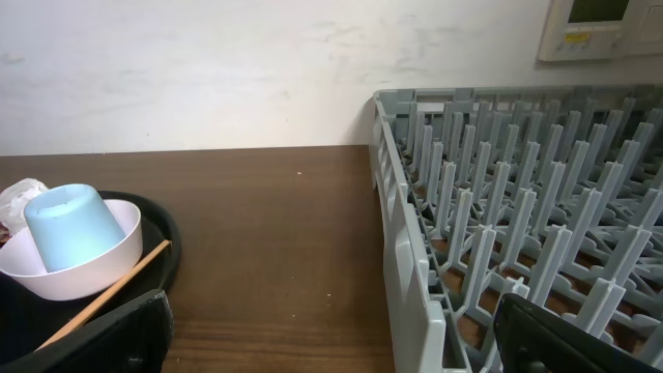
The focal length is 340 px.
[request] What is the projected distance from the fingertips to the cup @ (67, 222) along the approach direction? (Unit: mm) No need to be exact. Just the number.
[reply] 203
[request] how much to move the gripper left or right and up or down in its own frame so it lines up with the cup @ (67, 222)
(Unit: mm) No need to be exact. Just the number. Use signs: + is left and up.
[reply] [253, -95]
